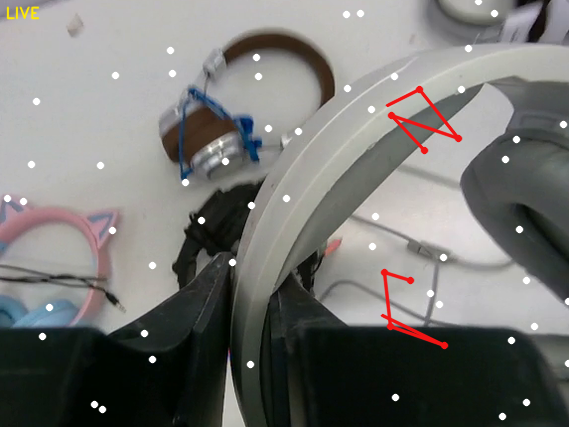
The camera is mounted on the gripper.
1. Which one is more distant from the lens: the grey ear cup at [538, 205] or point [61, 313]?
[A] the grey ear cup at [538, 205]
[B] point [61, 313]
B
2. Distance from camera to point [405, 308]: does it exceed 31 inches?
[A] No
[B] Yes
A
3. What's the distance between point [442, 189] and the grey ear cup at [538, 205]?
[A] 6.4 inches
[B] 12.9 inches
B
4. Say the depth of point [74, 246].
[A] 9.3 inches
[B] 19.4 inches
B
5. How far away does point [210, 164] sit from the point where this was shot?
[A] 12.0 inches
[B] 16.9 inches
B
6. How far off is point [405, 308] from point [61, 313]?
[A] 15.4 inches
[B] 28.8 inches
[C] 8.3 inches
A
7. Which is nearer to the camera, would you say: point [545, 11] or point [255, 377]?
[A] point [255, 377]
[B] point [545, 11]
A
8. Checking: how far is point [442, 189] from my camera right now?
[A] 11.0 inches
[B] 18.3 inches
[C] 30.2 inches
B
